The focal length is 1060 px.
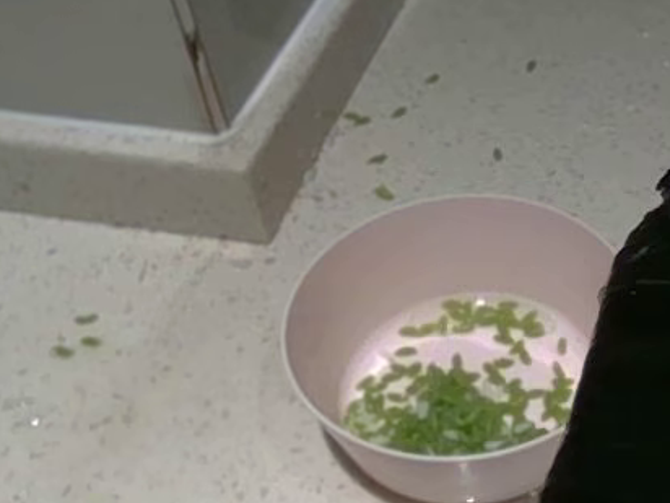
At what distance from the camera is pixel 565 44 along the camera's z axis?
542 mm

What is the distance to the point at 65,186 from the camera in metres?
0.485

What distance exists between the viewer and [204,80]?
0.440 meters

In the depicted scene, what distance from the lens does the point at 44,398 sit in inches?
16.81

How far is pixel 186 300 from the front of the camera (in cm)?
45.2

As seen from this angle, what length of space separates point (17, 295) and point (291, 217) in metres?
0.111

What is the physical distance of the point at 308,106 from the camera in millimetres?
490

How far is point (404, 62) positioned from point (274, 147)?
117 millimetres

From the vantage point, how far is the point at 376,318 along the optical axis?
16.19 inches

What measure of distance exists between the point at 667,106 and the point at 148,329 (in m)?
0.252

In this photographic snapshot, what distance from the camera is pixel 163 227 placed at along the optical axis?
479mm

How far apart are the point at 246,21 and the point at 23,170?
0.365 feet

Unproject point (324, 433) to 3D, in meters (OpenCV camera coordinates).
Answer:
(-0.002, 0.065, 0.392)

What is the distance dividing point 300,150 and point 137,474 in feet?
0.527

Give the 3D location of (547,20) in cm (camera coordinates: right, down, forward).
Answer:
(11.1, -12.2, 56.1)

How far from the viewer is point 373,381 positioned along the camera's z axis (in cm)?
40.0

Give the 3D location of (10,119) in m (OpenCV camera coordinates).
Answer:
(-0.126, -0.052, 0.484)

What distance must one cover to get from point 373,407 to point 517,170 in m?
0.144
